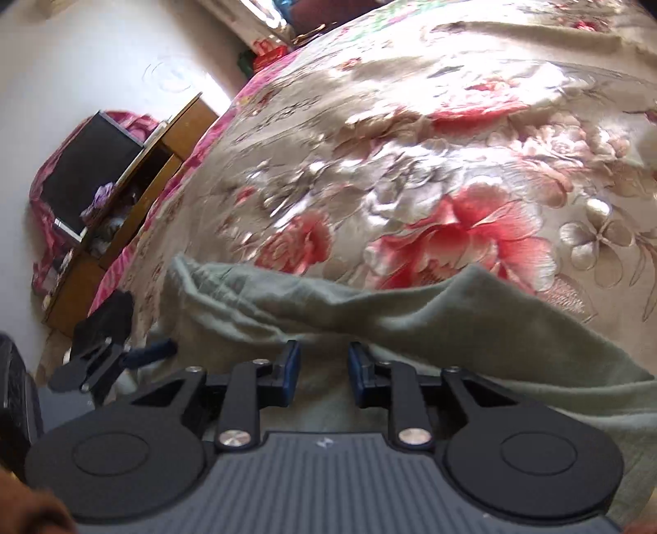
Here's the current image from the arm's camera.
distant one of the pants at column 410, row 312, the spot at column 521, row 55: spot at column 521, row 55
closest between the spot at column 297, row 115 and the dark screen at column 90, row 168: spot at column 297, row 115
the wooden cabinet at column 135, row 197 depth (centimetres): 126.6
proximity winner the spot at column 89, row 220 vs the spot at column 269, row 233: spot at column 269, row 233
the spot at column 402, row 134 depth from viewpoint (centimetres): 25.4
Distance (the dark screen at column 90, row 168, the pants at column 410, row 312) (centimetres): 183.5
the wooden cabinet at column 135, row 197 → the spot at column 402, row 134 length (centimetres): 143.3
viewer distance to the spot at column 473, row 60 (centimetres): 25.0
